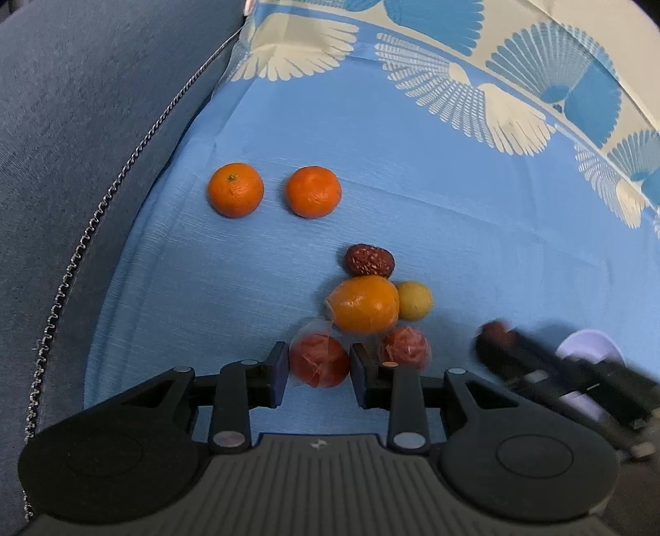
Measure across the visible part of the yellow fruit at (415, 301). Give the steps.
Real size ≈ 2.6 cm
Edge pixels: (413, 281), (417, 321)
Size in pixels = √((417 - 413)² + (321 - 281)²) = 40 px
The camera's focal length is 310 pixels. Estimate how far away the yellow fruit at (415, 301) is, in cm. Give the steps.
Depth = focal length · real size / size in pixels = 310 · 2.6 / 40 = 20.1 cm
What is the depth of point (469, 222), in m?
0.243
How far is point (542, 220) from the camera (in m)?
0.261
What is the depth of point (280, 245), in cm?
20.9
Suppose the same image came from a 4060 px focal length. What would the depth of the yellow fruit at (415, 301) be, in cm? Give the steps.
Depth = focal length · real size / size in pixels = 4060 · 2.6 / 40 = 263.9 cm
